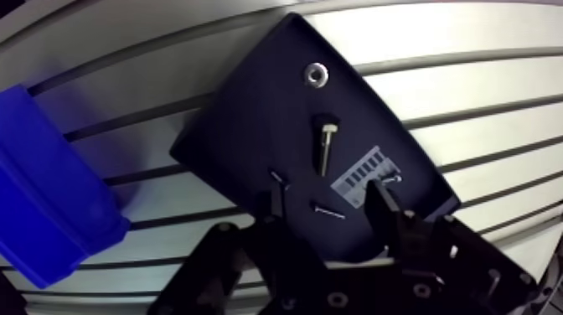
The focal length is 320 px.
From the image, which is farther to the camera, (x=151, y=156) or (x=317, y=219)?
(x=317, y=219)

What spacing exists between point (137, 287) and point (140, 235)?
0.085m

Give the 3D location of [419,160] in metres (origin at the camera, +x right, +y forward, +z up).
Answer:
(0.123, 0.245, 0.000)

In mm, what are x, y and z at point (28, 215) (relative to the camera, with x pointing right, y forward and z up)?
(-238, 250, -54)

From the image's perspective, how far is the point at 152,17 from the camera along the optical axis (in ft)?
0.646

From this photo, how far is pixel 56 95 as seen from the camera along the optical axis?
0.220 meters

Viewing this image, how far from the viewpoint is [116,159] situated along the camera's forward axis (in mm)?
250

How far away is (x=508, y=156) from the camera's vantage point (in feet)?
0.843

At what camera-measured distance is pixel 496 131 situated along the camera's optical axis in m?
0.242

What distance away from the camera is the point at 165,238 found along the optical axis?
0.289 metres

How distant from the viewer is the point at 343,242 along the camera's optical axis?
285 mm

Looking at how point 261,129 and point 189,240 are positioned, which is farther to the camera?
point 189,240

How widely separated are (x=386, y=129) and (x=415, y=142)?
26 millimetres

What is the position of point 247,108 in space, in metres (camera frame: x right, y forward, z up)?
(-0.015, 0.227, 0.037)

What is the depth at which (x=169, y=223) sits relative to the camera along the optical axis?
0.284 m

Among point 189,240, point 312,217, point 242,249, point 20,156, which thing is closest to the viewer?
point 242,249

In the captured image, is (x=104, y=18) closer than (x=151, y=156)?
Yes

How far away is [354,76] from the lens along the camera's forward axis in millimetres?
210

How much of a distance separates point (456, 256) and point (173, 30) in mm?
216

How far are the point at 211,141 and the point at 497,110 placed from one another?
252 millimetres

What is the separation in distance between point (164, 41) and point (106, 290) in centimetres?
29.7

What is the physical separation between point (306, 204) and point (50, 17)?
264 millimetres

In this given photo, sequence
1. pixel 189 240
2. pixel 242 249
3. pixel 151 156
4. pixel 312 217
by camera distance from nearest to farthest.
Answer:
pixel 242 249 < pixel 151 156 < pixel 312 217 < pixel 189 240
